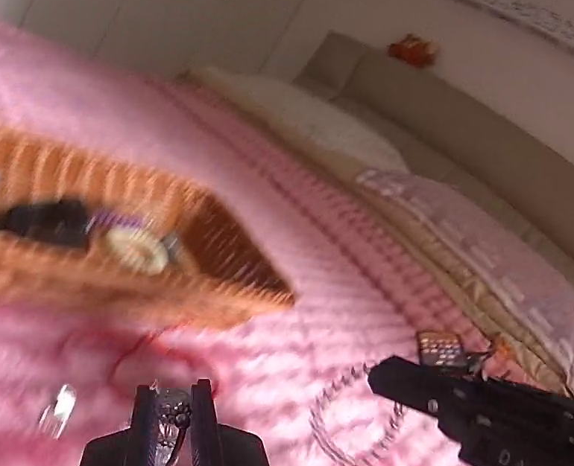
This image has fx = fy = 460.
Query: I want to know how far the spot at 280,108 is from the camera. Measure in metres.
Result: 1.48 meters
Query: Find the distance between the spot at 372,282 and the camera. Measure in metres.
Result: 0.86 meters
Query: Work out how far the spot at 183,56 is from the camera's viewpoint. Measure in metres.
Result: 2.32 meters
